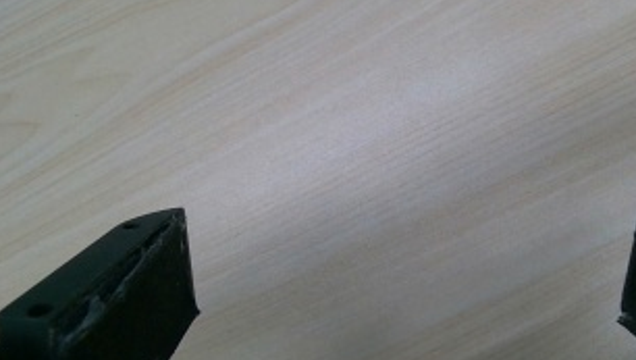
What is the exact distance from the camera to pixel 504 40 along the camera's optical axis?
0.462 feet

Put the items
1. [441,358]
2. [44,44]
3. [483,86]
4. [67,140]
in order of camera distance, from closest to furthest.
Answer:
[441,358] < [483,86] < [67,140] < [44,44]

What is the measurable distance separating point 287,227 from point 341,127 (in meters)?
0.037

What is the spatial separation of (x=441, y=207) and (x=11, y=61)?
19.1 centimetres

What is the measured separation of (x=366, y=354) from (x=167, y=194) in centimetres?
8.7

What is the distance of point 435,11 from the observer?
0.498 feet

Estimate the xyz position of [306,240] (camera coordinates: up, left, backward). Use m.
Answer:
(-0.019, 0.003, -0.140)

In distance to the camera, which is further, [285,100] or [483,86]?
[285,100]

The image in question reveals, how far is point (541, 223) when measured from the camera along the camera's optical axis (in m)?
0.119

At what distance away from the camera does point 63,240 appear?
0.169 m

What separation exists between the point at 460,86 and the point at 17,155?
170 mm

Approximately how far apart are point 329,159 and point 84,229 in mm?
92

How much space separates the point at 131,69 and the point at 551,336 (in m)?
0.173

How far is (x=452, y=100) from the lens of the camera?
13.9 cm

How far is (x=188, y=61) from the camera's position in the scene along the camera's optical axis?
0.583 ft

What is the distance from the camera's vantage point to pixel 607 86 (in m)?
0.126

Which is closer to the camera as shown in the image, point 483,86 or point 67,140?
point 483,86

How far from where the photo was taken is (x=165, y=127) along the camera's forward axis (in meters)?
0.171

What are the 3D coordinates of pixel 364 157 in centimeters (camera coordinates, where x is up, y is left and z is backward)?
(0.7, -1.5, -14.3)

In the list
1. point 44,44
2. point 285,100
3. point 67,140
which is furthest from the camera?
point 44,44

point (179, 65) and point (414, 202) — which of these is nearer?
point (414, 202)

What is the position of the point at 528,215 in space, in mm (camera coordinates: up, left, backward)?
(-10, -59, -121)

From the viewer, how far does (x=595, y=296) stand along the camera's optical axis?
0.109 meters
